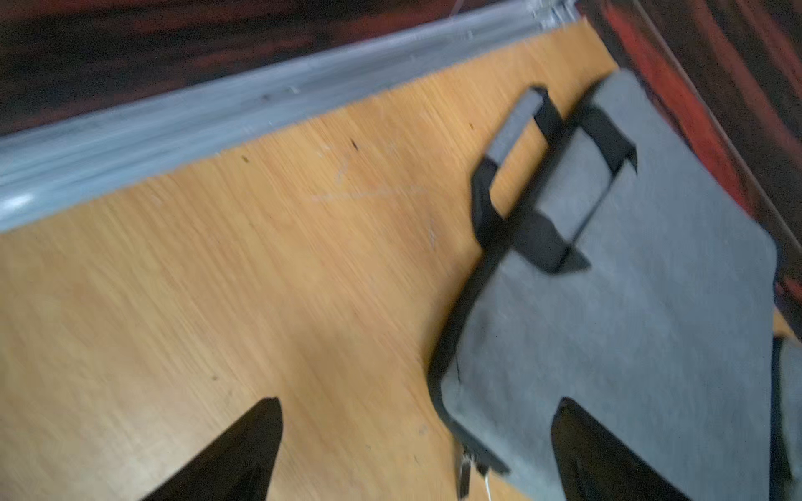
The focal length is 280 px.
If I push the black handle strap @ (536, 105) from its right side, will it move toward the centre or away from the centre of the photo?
Toward the centre.
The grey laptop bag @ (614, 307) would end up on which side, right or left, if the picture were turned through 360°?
Right.
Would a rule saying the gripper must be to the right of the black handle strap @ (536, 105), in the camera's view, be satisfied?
No.
